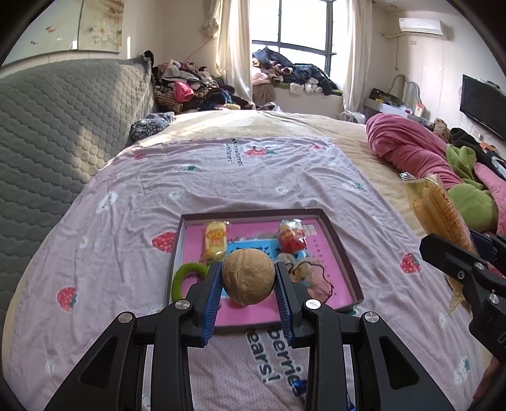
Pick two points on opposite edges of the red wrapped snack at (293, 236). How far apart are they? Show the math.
Real size ≈ 4.9 cm
Edge pixels: (277, 239), (305, 234)
Size in pixels = √((305 - 277)² + (239 - 234)²) = 28 px
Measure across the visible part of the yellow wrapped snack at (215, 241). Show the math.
Real size ≈ 4.3 cm
Edge pixels: (204, 240), (227, 243)
Size in pixels = √((227 - 204)² + (243 - 240)²) = 23 px
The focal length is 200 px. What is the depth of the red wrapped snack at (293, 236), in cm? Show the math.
Depth = focal length · real size / size in pixels = 200 · 4.9 / 28 = 35.0 cm
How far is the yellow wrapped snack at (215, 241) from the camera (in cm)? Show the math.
Depth = focal length · real size / size in pixels = 200 · 4.3 / 23 = 37.4 cm
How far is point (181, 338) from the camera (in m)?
0.061
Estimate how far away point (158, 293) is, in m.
0.286
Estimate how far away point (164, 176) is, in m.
0.544
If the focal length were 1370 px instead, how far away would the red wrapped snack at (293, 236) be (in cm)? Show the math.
Depth = focal length · real size / size in pixels = 1370 · 4.9 / 28 = 239.8 cm
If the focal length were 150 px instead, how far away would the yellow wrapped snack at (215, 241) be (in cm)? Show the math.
Depth = focal length · real size / size in pixels = 150 · 4.3 / 23 = 28.0 cm
